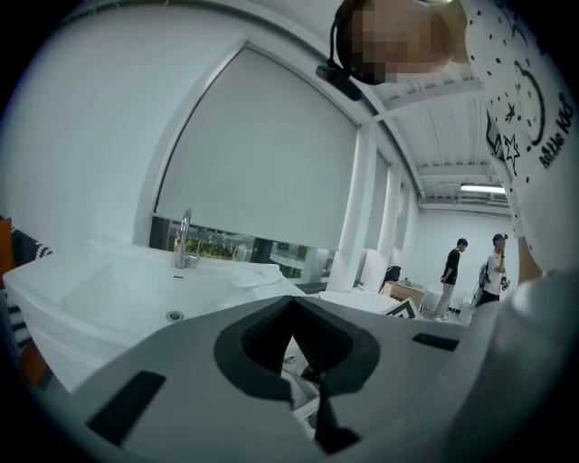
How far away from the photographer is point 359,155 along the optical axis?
1.332 m

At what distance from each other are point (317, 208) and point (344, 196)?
1.299ft

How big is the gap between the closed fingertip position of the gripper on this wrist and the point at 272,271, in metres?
0.628

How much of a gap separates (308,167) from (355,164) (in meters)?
0.693

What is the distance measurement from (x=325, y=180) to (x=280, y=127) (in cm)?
57.4

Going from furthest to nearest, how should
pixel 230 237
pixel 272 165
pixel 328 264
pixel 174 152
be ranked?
pixel 328 264, pixel 230 237, pixel 272 165, pixel 174 152

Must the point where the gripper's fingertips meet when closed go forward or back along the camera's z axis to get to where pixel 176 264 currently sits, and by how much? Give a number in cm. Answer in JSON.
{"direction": "forward", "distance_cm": 35.9}

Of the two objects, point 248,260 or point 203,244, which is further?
point 248,260

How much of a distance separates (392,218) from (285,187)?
5.814ft

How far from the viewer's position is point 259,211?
87.2cm

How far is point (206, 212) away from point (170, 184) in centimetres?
26.1

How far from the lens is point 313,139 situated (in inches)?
40.61

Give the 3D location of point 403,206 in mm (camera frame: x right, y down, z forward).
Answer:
(2247, -454, 2250)

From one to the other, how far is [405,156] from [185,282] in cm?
297.0

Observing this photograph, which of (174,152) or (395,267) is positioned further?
(395,267)

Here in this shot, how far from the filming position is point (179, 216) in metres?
0.627

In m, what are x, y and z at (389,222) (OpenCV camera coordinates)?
(1.483, -0.111, 1.802)

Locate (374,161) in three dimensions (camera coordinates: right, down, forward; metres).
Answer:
(0.964, -0.784, 1.332)

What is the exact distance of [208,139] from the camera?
64.4cm

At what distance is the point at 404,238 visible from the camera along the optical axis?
84.96 inches

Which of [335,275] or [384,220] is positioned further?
[384,220]

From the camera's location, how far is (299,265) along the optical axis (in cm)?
163.1

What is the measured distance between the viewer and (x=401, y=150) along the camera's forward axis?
1669 millimetres

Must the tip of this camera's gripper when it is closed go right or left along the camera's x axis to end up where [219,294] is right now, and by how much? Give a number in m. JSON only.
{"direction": "left", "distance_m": 0.315}

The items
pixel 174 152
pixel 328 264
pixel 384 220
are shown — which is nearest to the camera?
pixel 174 152

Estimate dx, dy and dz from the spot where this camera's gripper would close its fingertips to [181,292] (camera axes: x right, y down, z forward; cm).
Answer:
(-44.1, 19.7, 31.3)

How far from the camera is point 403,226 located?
7.232 ft
